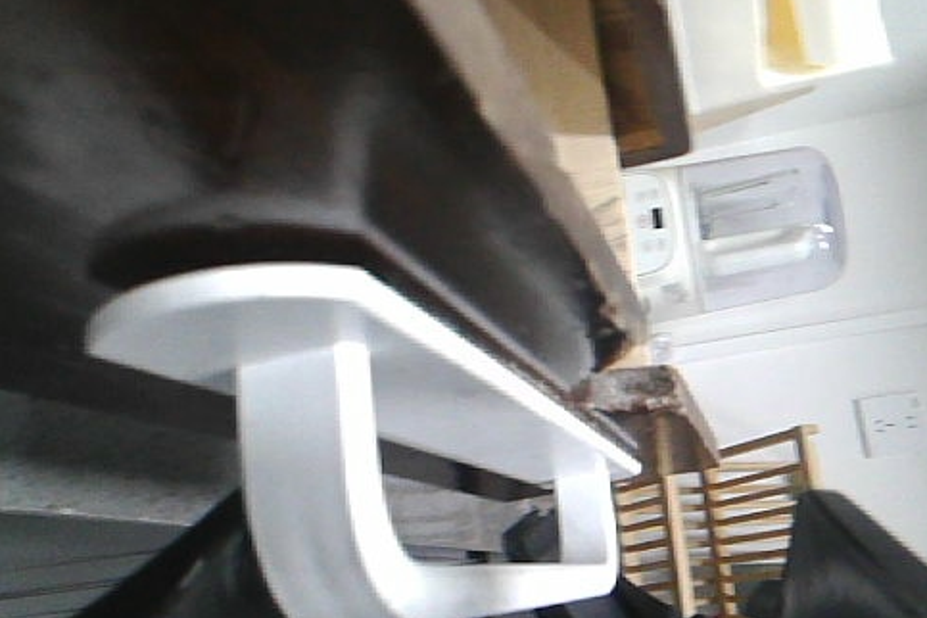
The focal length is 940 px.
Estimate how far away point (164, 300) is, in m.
0.078
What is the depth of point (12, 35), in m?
0.057
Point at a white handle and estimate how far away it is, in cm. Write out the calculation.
Position in the image: (342, 367)
Edges: (265, 574), (442, 326)
Size in the image = √((442 - 265)² + (574 - 326)²) = 305 px
True size ≈ 2.8 cm
Distance from the camera = focal length · true size / size in the image = 940 · 2.8 / 305 = 8.6 cm
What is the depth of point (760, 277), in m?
1.346
